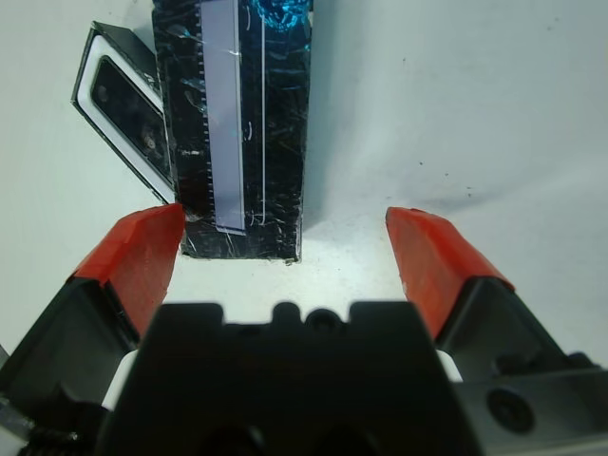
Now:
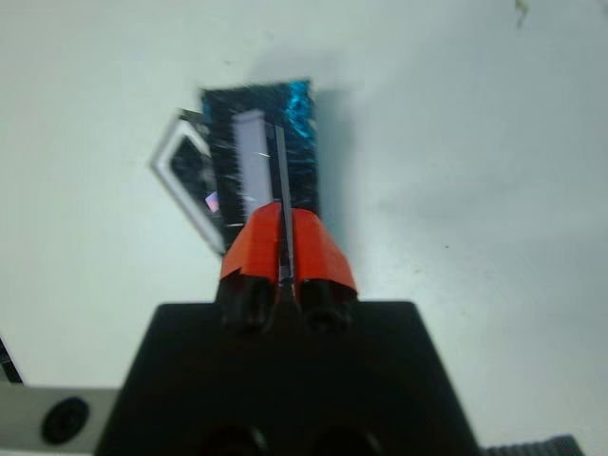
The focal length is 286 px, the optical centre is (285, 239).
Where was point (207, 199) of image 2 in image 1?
[141, 133]
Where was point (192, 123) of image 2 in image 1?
[107, 37]
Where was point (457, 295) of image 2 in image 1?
hidden
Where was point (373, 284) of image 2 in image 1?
[339, 219]
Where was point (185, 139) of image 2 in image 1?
[106, 60]
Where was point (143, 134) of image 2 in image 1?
[66, 67]
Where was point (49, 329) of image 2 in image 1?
[20, 302]
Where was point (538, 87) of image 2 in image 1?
out of view
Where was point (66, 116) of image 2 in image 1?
out of view
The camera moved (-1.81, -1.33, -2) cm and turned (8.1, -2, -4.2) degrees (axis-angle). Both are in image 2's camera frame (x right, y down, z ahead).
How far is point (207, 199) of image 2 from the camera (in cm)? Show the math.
Match in image 1: (141, 133)
Lens distortion: small
With the camera's turn undone = (141, 133) rotated by (-8.1, 2, 4.2) degrees = (165, 169)
Disparity in x = 165 − 207 = -42 px
Pixels from centre = 165 − 285 = -120 px
Depth = (focal length × move right − pixels from centre × move ahead) / disparity = (286 × (-1.81) − (-120) × (-2)) / (-42) = (-517.66 − 240) / (-42) = -757.66 / (-42) = 18.0 cm
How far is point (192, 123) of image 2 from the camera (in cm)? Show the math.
Match in image 1: (107, 37)
Lens distortion: small
With the camera's turn undone = (107, 37) rotated by (-8.1, 2, 4.2) degrees = (147, 85)
Disparity in x = 147 − 192 = -45 px
Pixels from centre = 147 − 285 = -138 px
Depth = (focal length × move right − pixels from centre × move ahead) / disparity = (286 × (-1.81) − (-138) × (-2)) / (-45) = (-517.66 − 276) / (-45) = -793.66 / (-45) = 17.6 cm
